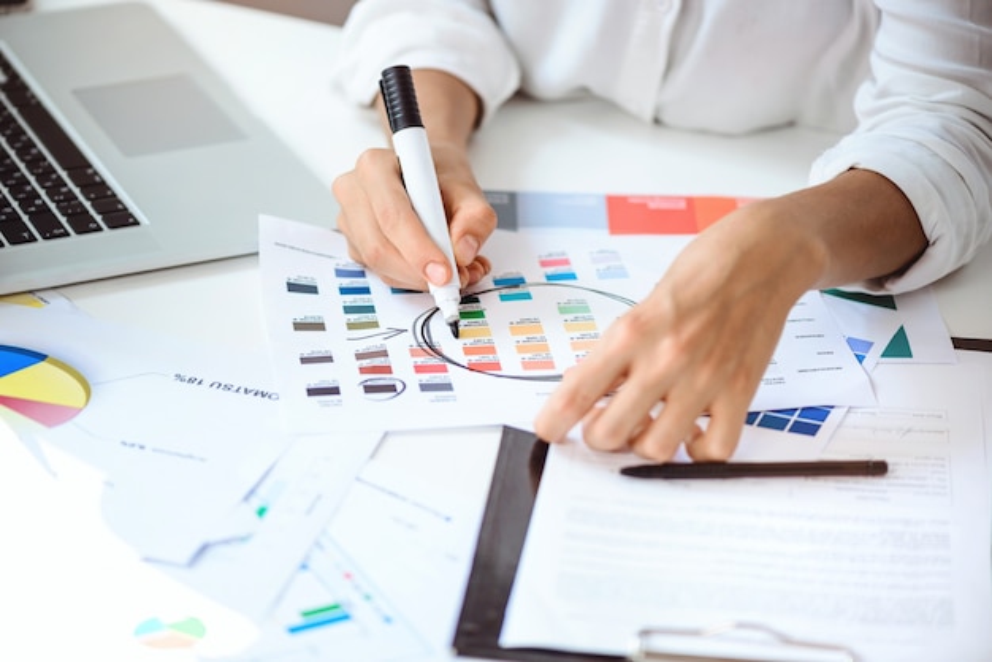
real distance the black ballpoint pen located at <759, 469> to the printed chart paper located at <498, 341> (metres): 0.16
range to the black ballpoint pen located at <759, 469> (metres): 0.85
the marker pen located at <420, 176> distance to camera (metres): 0.97
farther one between the black marker cap and the spot at <498, 27>: spot at <498, 27>
